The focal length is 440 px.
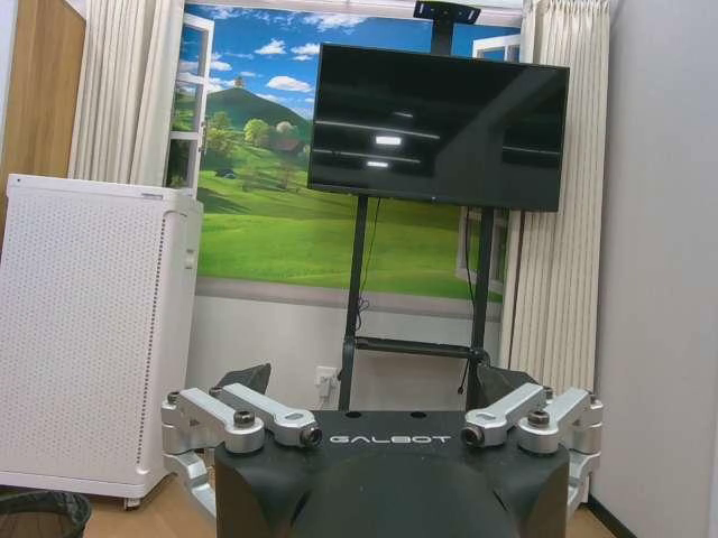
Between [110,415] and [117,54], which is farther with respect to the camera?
[117,54]

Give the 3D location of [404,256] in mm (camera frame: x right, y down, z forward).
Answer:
(221, -71, 1911)

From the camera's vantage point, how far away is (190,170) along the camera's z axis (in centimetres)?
194.6

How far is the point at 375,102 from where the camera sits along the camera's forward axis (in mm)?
1657

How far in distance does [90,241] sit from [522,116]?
5.218 feet

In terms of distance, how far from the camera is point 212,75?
195.2 cm

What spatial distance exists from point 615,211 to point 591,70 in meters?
0.587

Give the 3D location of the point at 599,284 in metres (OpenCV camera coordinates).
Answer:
(0.997, 0.047, 1.770)

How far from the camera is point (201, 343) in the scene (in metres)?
1.934

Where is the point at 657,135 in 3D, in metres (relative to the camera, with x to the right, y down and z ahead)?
(1.060, -0.479, 1.516)

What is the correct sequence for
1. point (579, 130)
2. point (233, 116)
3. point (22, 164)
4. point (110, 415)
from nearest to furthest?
point (110, 415) < point (22, 164) < point (579, 130) < point (233, 116)

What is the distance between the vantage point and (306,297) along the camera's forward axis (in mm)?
1923

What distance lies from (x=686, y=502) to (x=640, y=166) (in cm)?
111.4

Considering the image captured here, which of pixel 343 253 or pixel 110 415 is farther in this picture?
pixel 343 253

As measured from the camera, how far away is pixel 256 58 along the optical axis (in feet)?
6.394

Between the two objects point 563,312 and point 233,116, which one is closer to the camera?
point 563,312

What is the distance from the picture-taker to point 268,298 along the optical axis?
6.325 feet

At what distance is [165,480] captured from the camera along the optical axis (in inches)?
62.90

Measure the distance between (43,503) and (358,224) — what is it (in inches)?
50.95

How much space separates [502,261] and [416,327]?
1.528ft

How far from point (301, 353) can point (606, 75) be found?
1705 mm

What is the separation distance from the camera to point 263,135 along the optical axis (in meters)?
1.940

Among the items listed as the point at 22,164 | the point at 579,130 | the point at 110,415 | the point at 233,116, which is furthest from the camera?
the point at 233,116
